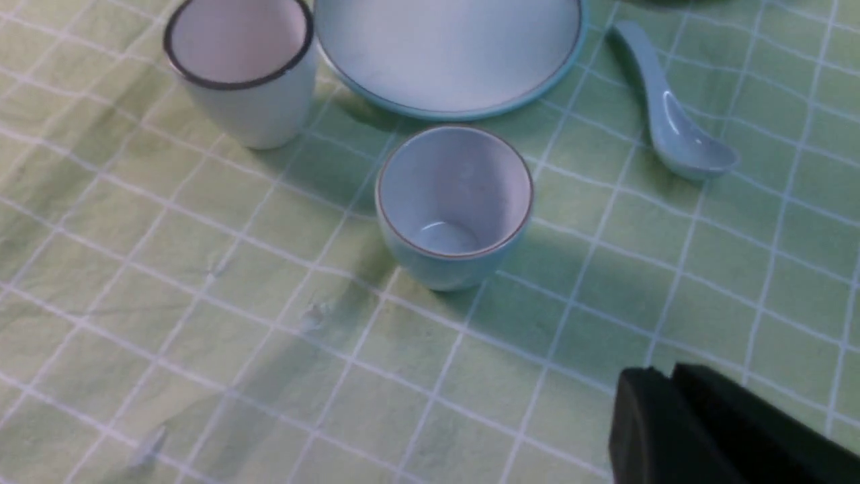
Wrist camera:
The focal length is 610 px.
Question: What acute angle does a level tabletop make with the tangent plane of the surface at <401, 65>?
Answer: roughly 7°

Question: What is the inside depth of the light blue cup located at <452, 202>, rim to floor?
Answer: roughly 7.5 cm

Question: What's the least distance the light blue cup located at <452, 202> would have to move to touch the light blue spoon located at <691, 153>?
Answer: roughly 11.4 cm

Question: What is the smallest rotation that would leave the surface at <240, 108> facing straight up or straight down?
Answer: roughly 82°

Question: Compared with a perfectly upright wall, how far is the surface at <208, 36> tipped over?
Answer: roughly 22°

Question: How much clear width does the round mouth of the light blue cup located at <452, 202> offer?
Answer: roughly 6.7 cm

